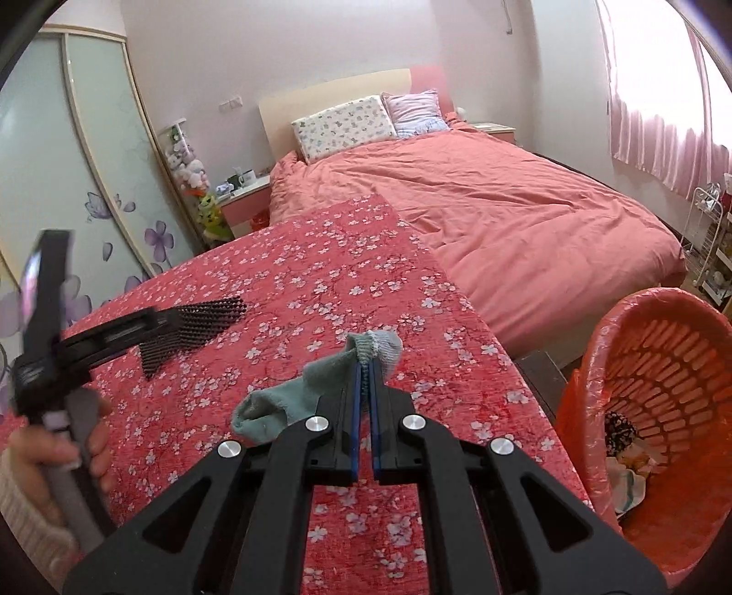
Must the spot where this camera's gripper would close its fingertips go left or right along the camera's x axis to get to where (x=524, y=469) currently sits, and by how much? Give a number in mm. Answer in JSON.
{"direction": "right", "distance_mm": 40}

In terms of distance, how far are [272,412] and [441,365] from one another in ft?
0.345

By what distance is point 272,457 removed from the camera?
0.062 metres

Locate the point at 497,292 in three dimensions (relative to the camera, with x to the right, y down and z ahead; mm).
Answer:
(268, -11, 532)

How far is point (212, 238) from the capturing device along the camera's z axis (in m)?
1.945

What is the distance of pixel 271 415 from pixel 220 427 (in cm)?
5.6

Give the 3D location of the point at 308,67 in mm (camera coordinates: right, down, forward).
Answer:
(-429, -1691, 1515)

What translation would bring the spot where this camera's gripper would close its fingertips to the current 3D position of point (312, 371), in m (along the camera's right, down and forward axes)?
(-0.027, -0.001, 0.004)

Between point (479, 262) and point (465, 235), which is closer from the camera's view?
point (479, 262)

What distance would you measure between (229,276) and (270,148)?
1.970 m

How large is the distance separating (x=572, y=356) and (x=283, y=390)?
66.9 centimetres

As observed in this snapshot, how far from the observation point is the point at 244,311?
0.826 feet

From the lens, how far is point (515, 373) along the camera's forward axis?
150mm

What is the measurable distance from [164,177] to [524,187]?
2.327 meters

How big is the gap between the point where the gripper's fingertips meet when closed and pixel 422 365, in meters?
0.054

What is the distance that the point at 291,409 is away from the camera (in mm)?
136

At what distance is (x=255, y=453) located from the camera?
0.225 feet

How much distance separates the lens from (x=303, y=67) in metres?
1.509

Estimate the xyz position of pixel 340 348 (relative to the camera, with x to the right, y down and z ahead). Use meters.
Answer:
(-0.019, 0.035, 0.195)

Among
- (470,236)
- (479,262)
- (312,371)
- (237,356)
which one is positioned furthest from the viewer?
(470,236)

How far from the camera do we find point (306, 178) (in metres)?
1.396

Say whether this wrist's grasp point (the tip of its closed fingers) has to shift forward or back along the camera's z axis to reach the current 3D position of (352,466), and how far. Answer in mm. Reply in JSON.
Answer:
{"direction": "back", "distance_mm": 64}

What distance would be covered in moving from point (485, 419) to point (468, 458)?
79 millimetres

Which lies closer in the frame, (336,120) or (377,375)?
(377,375)

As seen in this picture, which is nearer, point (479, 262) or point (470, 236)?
point (479, 262)

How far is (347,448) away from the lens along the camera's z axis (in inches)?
2.81

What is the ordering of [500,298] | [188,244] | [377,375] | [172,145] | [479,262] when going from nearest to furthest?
[377,375] < [500,298] < [479,262] < [172,145] < [188,244]
